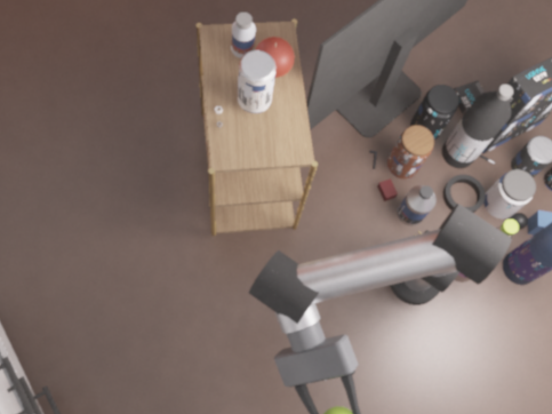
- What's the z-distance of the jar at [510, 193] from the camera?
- 1.55 metres
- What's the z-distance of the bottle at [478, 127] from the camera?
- 1.51 metres
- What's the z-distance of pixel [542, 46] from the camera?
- 1.86 metres
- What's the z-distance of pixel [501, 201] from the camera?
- 1.59 metres
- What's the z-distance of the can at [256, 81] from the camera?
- 1.18 metres
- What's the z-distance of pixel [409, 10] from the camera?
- 1.42 metres
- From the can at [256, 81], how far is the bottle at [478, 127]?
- 0.60 metres
